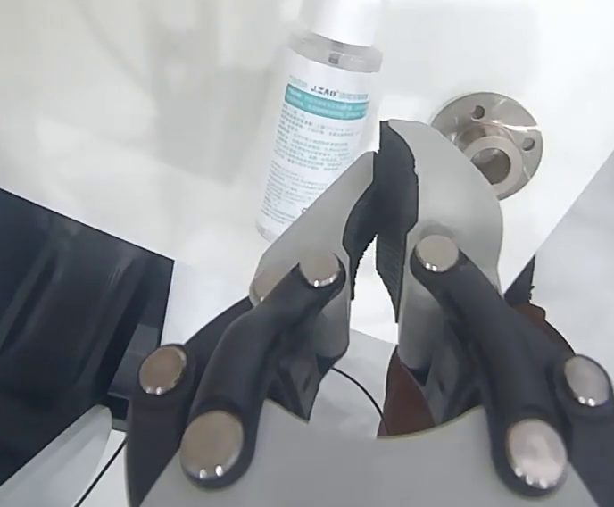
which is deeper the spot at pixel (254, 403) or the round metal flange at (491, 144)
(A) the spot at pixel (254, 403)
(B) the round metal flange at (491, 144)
(B)
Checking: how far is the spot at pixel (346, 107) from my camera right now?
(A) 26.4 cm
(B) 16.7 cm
(B)
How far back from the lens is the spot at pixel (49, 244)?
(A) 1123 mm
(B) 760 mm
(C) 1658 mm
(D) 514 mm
(B)
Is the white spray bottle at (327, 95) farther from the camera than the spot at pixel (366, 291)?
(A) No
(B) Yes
(A)
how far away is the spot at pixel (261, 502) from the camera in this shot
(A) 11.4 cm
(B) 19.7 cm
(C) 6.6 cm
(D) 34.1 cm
(C)
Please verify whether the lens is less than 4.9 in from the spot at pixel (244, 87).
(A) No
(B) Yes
(A)
